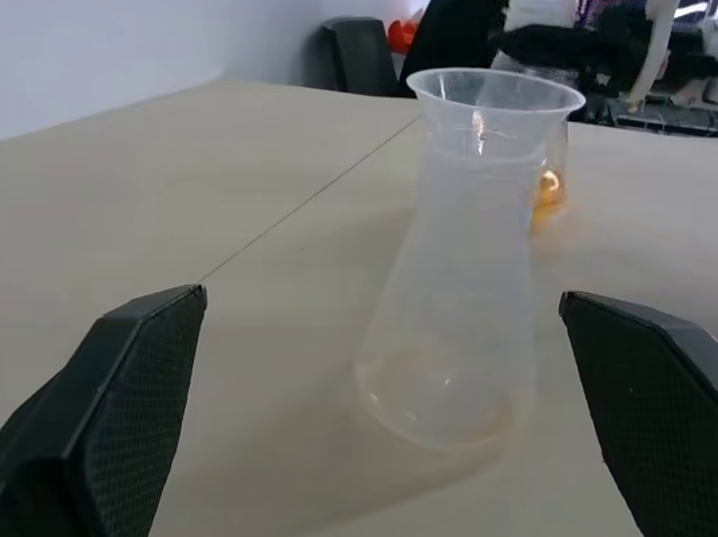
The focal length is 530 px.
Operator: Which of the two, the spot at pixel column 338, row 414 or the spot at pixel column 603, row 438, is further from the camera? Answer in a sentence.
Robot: Given the spot at pixel column 338, row 414 and the spot at pixel column 603, row 438, the farther one from the lens is the spot at pixel column 338, row 414.
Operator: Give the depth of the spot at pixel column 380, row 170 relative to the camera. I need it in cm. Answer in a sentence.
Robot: In this image, the depth of the spot at pixel column 380, row 170 is roughly 54.8 centimetres.
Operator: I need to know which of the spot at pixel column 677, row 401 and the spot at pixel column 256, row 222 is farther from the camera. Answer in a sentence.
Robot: In this photo, of the spot at pixel column 677, row 401 and the spot at pixel column 256, row 222, the more distant one is the spot at pixel column 256, row 222.
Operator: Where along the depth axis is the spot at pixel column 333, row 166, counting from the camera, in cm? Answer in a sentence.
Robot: From where the picture was taken, the spot at pixel column 333, row 166 is about 55.1 centimetres away.
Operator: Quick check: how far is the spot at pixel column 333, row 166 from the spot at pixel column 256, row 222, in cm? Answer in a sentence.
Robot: From the spot at pixel column 333, row 166 to the spot at pixel column 256, row 222 it is 15.8 centimetres.
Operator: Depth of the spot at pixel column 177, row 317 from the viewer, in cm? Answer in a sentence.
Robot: From where the picture was taken, the spot at pixel column 177, row 317 is about 8.4 centimetres away.
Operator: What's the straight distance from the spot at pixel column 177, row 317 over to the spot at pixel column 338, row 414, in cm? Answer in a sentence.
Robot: The distance separating the spot at pixel column 177, row 317 and the spot at pixel column 338, row 414 is roughly 16.7 centimetres.
